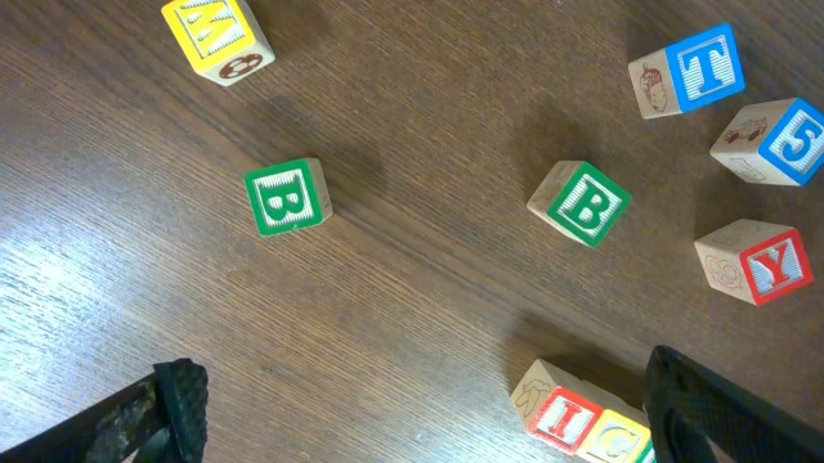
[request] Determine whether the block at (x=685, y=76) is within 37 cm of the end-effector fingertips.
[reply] Yes.
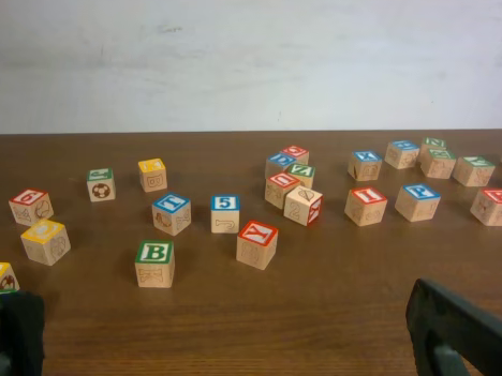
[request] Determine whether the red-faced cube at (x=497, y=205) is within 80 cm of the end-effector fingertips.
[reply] Yes.
